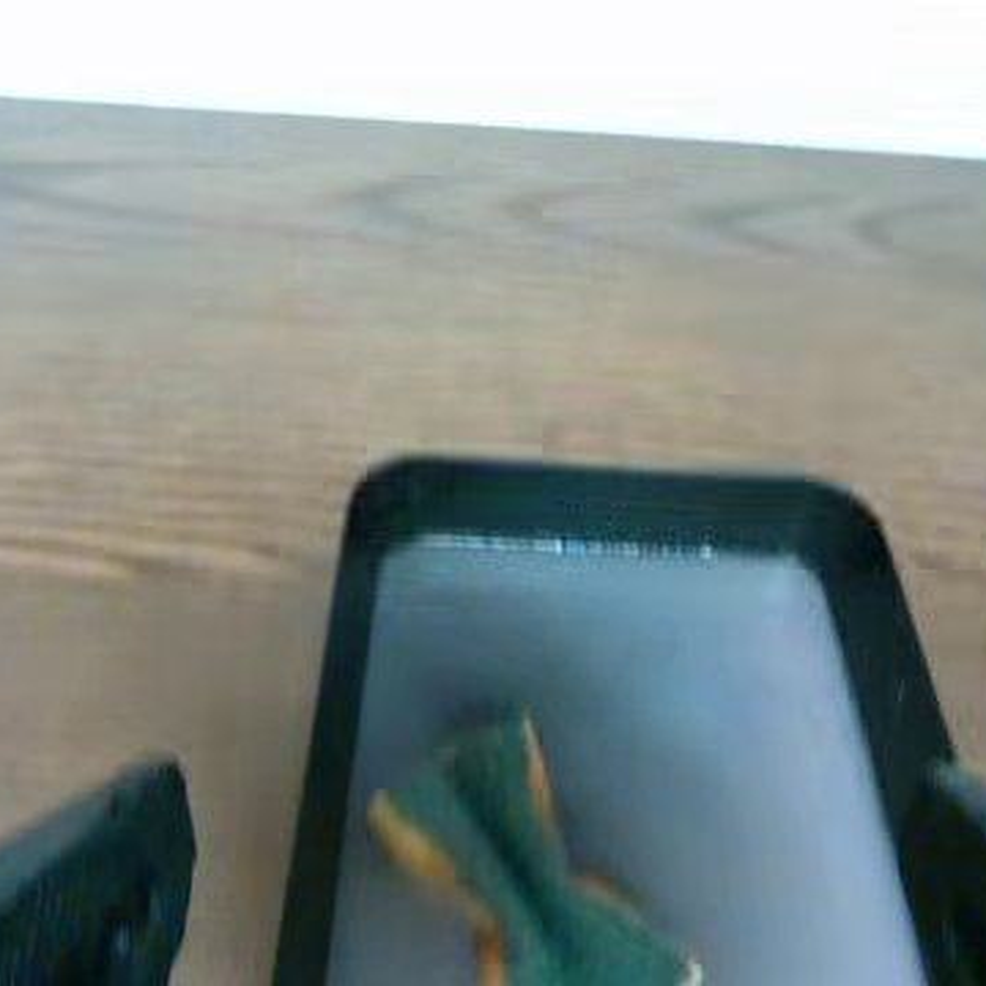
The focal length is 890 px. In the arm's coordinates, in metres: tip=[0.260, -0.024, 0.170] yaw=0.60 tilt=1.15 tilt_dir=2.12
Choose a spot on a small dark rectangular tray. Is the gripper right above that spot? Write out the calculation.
Small dark rectangular tray: at (609, 683)
Spot straight below the gripper: below the image
Error right in the image ~ 0.042 m
Error up in the image ~ 0.111 m
Image right, in the arm's axes = (cos(yaw), sin(yaw)) = (cos(0.60), sin(0.60)) = (0.825, 0.565)
Image up, in the arm's axes = (-sin(yaw), cos(yaw)) = (-0.565, 0.825)
Move = error right * image right + error up * image up = 0.042 * (0.825, 0.565) + 0.111 * (-0.565, 0.825) = (-0.028, 0.115) m
Goal = tip + move = (0.260, -0.024) + (-0.028, 0.115) = (0.232, 0.091) m
Distance to move = sqrt((-0.028)**2 + 0.115**2) = 0.118 m
Lined up (within 0.02 m)? 0.118 >= 0.02, so no
